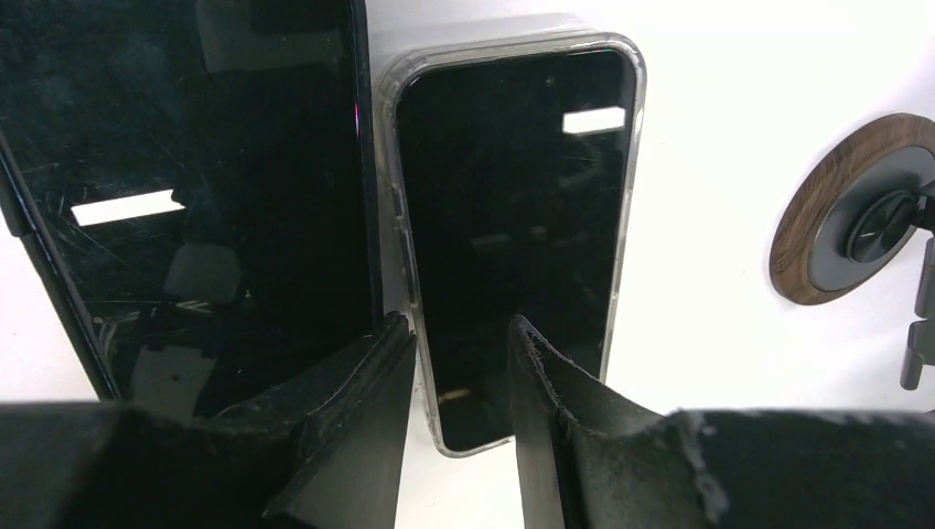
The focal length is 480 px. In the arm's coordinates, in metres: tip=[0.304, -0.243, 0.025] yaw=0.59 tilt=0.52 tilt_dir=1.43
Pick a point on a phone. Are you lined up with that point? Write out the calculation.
Phone: at (514, 115)
Going straight down, the gripper lands at: (452, 311)
Offset right in the picture ≈ 0.018 m
Offset up in the picture ≈ 0.061 m
Picture right, in the arm's axes = (cos(yaw), sin(yaw)) = (cos(0.59), sin(0.59)) = (0.831, 0.556)
Picture up, in the arm's axes = (-sin(yaw), cos(yaw)) = (-0.556, 0.831)
Move = offset right × picture right + offset up × picture up = 0.018 × (0.831, 0.556) + 0.061 × (-0.556, 0.831) = (-0.019, 0.061) m
Target = tip + move = (0.304, -0.243) + (-0.019, 0.061) = (0.285, -0.182) m
Distance to move = √((-0.019)² + 0.061²) = 0.064 m
Lined up (within 0.02 m)? 0.064 ≥ 0.02, so no
